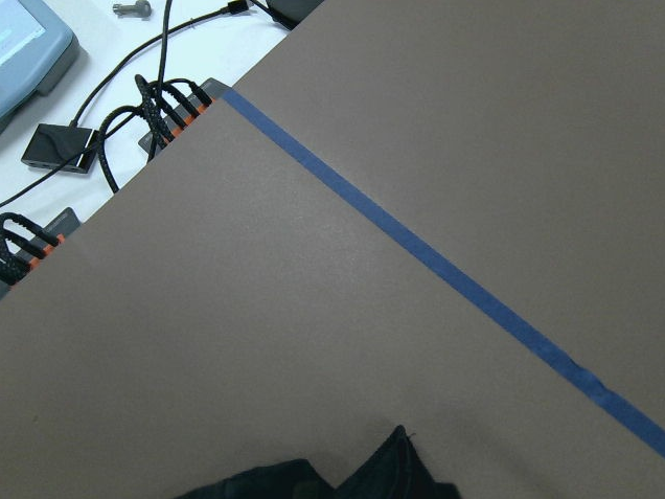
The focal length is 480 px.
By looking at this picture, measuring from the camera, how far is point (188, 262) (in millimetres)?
290

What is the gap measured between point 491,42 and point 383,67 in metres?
0.071

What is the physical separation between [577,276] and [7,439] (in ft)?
1.042

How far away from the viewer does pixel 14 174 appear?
47.9 centimetres

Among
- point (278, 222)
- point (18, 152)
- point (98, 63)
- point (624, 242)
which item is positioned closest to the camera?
point (624, 242)

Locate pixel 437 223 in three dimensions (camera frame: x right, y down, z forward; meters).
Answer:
(0.059, -0.015, 0.270)

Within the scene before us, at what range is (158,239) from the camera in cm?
30.0

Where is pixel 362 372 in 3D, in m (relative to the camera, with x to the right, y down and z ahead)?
(0.015, 0.063, 0.248)

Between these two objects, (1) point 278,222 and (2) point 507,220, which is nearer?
(2) point 507,220

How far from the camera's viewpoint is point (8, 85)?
484 millimetres

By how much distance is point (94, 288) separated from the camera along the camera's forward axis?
11.60 inches

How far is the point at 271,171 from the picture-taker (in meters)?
0.304

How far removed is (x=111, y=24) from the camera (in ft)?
1.769

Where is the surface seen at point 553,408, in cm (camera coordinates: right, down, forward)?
(10.3, 7.4, 22.5)

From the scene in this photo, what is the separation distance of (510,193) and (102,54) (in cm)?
46.7

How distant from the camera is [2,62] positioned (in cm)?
49.9

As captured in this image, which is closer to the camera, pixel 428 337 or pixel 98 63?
pixel 428 337

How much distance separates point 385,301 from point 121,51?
0.436 metres

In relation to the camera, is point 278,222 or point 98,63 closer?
point 278,222

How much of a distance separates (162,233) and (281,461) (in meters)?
0.153

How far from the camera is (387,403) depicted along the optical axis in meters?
0.240

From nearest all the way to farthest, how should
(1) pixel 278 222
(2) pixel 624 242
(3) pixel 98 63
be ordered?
(2) pixel 624 242 → (1) pixel 278 222 → (3) pixel 98 63

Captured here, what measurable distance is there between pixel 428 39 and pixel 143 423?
0.290m
